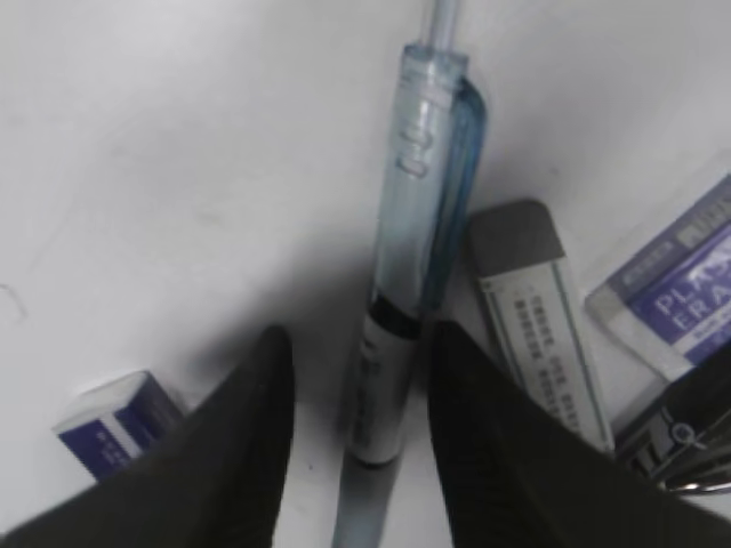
[request] Answer this for the image: point x=398, y=493 closer to the camera than point x=252, y=270? Write 1 for yes and 0 for no.
[reply] 0
[request] What distance is point x=22, y=418 from the camera at?
[reply] 5.0 in
[request] Distance, point x=22, y=418 to point x=360, y=188?
[reply] 3.7 in
[request] Would you say point x=360, y=188 sits under 2 in away from the camera? Write 1 for yes and 0 for no.
[reply] 0
[request] Kindly provide the distance between point x=252, y=270 and point x=45, y=78.
[reply] 1.9 in
[request] Say the depth of point x=45, y=78.
[reply] 3.7 in
[request] the depth at point x=680, y=392?
[reply] 4.5 in
